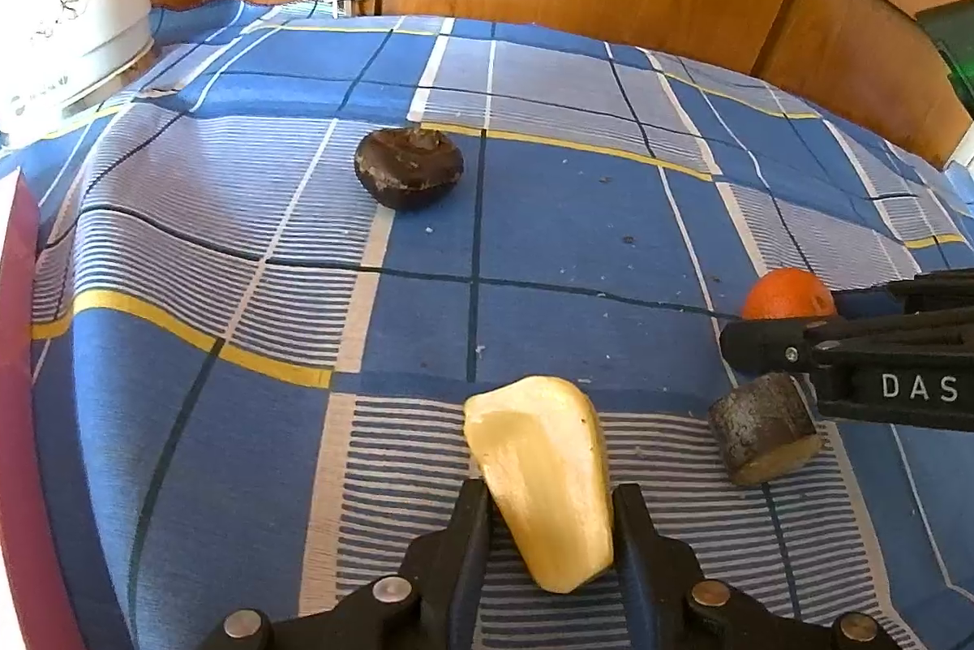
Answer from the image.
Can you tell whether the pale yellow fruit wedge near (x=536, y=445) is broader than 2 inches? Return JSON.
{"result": false}
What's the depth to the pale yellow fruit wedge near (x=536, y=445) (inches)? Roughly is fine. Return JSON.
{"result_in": 4}
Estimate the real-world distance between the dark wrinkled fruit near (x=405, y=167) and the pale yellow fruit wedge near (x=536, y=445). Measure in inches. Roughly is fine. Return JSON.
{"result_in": 5}
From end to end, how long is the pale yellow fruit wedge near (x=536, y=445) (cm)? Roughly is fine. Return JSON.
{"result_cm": 4}
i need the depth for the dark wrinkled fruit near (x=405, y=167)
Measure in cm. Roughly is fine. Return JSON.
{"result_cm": 17}
